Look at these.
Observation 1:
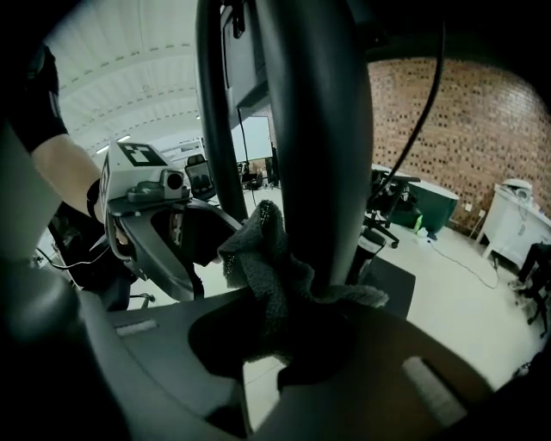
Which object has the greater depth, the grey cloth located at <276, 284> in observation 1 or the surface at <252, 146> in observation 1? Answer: The surface at <252, 146> in observation 1
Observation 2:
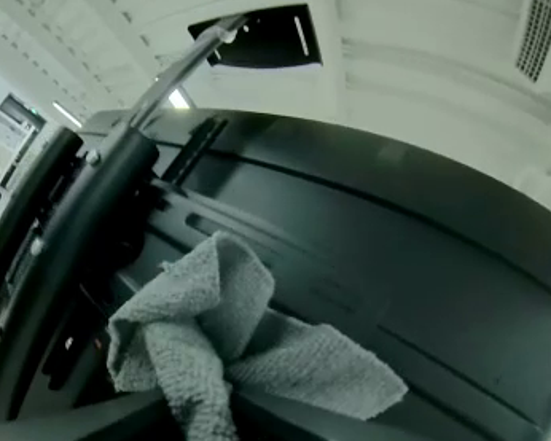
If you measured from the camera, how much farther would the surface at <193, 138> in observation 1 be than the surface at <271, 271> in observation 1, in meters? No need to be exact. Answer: 3.6m
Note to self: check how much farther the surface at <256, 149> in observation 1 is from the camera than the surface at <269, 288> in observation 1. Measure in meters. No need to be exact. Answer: 2.4m
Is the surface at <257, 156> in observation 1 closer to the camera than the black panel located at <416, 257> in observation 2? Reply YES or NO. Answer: NO
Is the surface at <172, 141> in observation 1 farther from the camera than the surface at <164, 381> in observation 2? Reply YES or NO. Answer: YES
